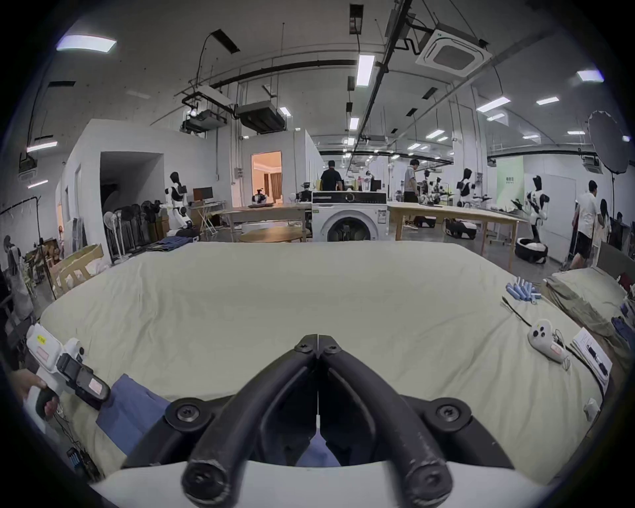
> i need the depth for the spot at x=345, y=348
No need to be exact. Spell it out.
Thirty centimetres.
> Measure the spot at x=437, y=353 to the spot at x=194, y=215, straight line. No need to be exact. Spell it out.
Five hundred twenty-four centimetres.
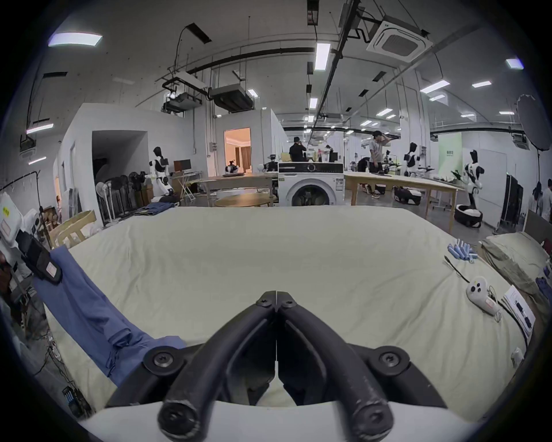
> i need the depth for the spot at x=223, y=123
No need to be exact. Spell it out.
Five hundred sixty-four centimetres.
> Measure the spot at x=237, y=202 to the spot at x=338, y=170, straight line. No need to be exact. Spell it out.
One hundred twelve centimetres.
